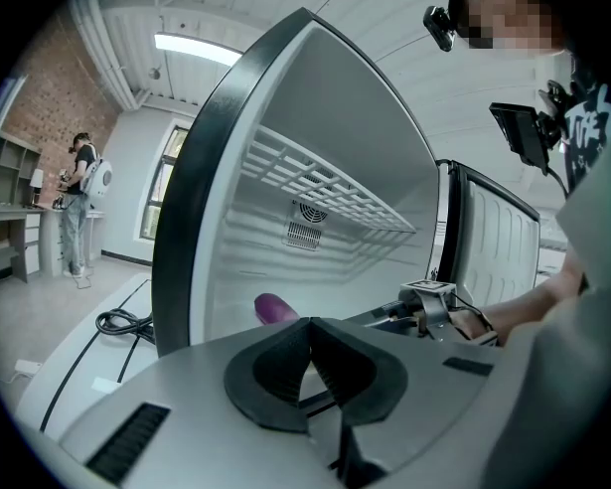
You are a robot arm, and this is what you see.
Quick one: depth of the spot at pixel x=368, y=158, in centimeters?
30.2 centimeters
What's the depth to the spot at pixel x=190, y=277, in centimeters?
6.5 centimeters
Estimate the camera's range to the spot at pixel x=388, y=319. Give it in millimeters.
154 millimeters
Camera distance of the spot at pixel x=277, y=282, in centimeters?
33.0 centimeters
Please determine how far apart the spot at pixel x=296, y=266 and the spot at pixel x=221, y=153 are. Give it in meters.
0.304 meters
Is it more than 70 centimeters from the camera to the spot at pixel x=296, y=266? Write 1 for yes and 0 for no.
0
